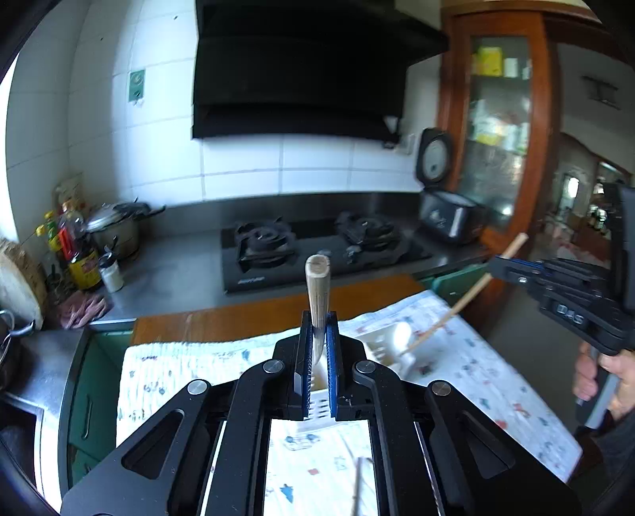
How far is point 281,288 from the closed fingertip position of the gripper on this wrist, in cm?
54.3

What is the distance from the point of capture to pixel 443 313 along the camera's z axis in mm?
569

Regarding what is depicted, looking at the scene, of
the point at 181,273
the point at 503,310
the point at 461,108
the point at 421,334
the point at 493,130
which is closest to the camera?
the point at 421,334

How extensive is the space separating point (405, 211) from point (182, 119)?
1.195m

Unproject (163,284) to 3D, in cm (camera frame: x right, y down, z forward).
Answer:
(-46.7, 8.3, 61.8)

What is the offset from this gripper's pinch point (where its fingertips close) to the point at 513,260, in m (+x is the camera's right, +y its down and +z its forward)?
(0.164, -0.032, 0.030)

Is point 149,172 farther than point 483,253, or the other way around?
point 483,253

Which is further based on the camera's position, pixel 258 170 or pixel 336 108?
pixel 258 170

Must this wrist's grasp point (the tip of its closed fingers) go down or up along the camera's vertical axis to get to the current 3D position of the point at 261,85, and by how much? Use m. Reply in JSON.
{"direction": "up", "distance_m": 0.646}

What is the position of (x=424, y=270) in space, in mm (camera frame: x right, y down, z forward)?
(362, 47, 799)

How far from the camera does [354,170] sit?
1.107m

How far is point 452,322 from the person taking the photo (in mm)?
538

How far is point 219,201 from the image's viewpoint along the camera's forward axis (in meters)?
0.926

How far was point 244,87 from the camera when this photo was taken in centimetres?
68.3

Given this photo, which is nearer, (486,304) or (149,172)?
(149,172)

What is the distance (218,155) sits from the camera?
0.857 m

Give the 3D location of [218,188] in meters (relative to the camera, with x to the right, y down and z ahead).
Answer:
(-0.420, -0.281, 0.925)

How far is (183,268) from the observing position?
69.6cm

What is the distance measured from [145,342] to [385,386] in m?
0.557

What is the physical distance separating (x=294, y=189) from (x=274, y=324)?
27.31 inches

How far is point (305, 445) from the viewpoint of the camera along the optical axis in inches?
11.34

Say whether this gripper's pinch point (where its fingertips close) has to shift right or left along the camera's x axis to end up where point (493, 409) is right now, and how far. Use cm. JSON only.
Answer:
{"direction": "right", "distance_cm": 32.9}

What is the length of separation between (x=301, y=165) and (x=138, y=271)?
2.550 ft

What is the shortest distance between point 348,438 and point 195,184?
98.3 cm

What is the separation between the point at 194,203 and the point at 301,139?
1.703 feet

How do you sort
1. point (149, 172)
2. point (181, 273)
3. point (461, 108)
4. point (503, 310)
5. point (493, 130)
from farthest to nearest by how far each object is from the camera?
1. point (503, 310)
2. point (461, 108)
3. point (493, 130)
4. point (149, 172)
5. point (181, 273)

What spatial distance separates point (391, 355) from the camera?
1.115 feet
